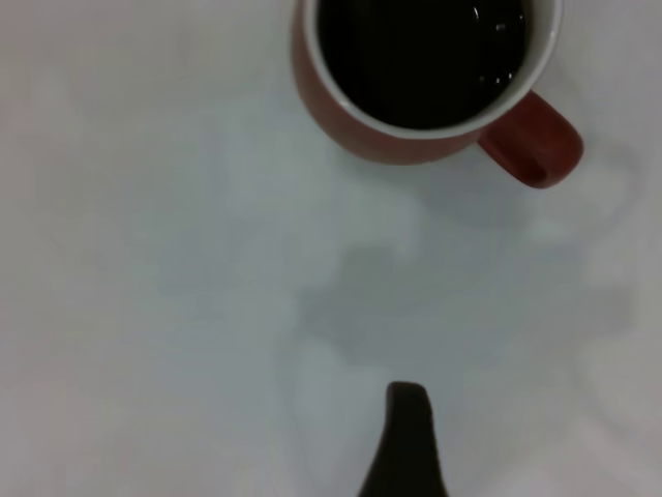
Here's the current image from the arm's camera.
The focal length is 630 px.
Prompt: the depth at the spot at (618,335)? No need to be exact.
Response: about 32cm

Prompt: the depth at the spot at (39,222)? No need to be exact.
Response: about 30cm

Prompt: the depth at the spot at (97,121)? No need to be exact.
Response: about 30cm

Prompt: the depth at the spot at (238,136)? No need to be exact.
Response: about 30cm

Prompt: the depth at the spot at (178,360)? No need to be exact.
Response: about 31cm

Prompt: the depth at the spot at (164,36)? No need to be exact.
Response: about 30cm

Prompt: Depth estimate for the spot at (222,287), please. No need to be exact.
Response: about 31cm

Prompt: Let me check the distance from the spot at (39,222) to the spot at (164,36). No need to be exact.
Response: about 11cm

